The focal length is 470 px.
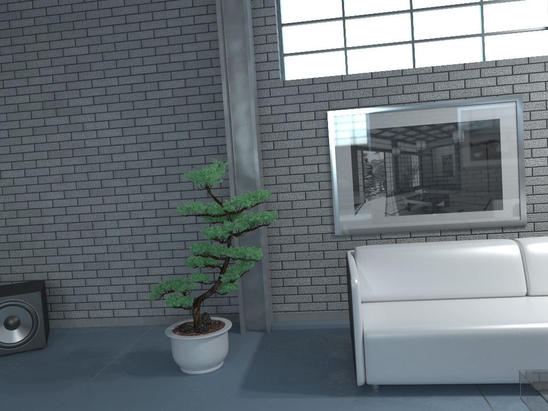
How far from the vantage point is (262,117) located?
392 cm

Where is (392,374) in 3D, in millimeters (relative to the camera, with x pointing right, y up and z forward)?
(633, -906, 2547)

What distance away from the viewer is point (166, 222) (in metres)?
4.09

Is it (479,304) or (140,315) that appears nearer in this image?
(479,304)

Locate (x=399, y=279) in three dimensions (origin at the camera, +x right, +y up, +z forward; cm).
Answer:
(82, -48, 309)

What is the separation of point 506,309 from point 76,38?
389 cm

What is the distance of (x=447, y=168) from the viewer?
375 cm

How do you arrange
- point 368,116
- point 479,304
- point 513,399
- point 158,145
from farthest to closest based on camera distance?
point 158,145 > point 368,116 > point 479,304 > point 513,399

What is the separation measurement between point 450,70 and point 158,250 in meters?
2.81

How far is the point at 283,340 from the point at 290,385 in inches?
30.0

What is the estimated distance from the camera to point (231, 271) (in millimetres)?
2950

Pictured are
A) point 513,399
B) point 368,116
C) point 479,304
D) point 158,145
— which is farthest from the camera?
point 158,145

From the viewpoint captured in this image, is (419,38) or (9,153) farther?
(9,153)

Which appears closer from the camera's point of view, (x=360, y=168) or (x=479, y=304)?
(x=479, y=304)

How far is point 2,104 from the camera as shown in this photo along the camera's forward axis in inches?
165

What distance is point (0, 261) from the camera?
431cm

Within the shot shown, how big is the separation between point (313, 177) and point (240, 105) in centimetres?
83

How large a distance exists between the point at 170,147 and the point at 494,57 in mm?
2761

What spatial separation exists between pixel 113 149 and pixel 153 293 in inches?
60.1

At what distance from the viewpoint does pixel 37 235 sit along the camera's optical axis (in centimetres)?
425

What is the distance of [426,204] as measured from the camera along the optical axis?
3792mm

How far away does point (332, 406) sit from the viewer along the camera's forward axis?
2.50 meters

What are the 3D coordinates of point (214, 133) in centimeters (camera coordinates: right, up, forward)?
(-50, 60, 398)
